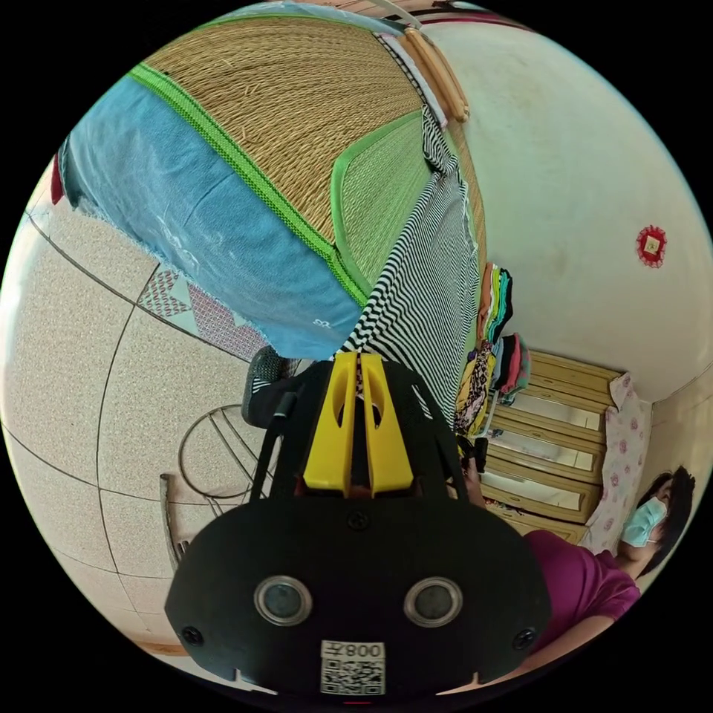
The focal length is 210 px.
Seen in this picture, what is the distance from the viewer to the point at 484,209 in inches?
32.77

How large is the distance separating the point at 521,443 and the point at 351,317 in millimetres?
2201

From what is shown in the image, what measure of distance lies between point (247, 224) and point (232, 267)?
58 millimetres

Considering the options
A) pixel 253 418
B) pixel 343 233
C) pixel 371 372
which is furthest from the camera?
pixel 253 418

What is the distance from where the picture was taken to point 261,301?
0.784ft

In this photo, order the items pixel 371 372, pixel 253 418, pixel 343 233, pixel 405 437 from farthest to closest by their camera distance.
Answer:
pixel 253 418 > pixel 343 233 > pixel 371 372 > pixel 405 437

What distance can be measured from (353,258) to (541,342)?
233.5 cm

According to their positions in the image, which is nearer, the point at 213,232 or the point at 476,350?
the point at 213,232

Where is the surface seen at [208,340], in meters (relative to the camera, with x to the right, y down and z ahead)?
(-0.492, -0.074, 0.581)

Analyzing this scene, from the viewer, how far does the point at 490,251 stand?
3.531ft

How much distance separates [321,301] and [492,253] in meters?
1.422

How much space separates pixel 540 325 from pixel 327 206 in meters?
2.095

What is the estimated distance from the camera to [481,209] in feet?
2.596

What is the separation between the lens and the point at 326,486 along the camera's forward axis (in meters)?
0.061

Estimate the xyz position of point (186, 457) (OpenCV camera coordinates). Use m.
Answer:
(-0.636, 0.353, 0.568)

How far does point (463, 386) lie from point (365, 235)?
1.006 metres

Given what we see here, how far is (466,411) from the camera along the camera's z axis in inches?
39.52

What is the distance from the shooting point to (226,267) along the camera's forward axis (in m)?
0.179

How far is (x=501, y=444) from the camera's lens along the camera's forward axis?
1.652 m

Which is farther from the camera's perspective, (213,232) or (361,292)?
(361,292)

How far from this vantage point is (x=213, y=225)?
126mm

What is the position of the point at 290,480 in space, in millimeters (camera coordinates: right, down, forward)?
(-23, 39, 61)

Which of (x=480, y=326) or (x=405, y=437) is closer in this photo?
(x=405, y=437)
